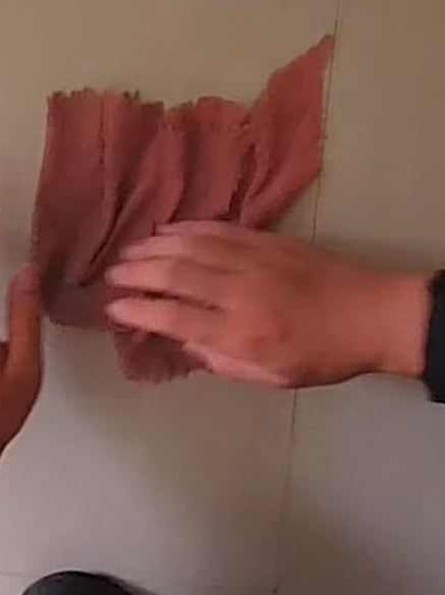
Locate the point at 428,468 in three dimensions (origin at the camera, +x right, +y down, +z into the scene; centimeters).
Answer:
(15.5, 12.7, 58.7)

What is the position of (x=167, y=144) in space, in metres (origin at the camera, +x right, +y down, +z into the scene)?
(-0.037, -0.105, 0.489)

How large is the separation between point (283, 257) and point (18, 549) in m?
0.335

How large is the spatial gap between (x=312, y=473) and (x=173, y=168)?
10.89 inches

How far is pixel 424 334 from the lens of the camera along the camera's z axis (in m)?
0.411

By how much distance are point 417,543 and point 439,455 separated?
0.225 ft

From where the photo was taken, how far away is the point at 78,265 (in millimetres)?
510

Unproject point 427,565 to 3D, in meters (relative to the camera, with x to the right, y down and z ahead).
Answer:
(0.151, 0.196, 0.585)

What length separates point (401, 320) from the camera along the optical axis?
0.412 m

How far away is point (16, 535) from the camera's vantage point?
23.05 inches

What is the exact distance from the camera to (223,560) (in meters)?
0.596

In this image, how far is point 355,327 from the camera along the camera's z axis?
0.418m

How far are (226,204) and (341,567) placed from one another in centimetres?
30.3

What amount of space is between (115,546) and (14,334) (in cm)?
23.2

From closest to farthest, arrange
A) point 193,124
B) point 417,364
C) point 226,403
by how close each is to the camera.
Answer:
point 417,364 < point 193,124 < point 226,403

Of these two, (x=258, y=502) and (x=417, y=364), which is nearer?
(x=417, y=364)

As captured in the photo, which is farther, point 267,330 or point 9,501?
point 9,501

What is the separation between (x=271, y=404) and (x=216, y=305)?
0.167m

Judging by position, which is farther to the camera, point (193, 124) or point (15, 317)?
point (193, 124)

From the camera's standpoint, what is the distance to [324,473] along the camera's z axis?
1.998ft

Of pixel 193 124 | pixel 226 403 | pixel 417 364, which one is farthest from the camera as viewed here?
pixel 226 403

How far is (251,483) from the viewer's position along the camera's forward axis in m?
0.583

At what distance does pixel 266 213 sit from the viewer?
0.506 metres
